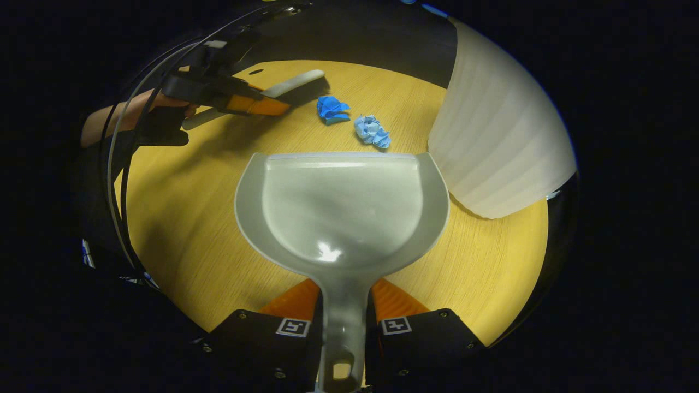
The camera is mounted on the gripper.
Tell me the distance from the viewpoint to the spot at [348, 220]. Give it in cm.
16.7

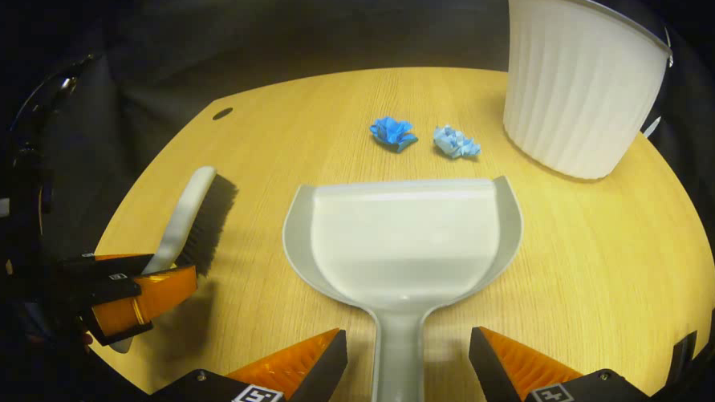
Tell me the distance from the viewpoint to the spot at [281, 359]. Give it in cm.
10.2

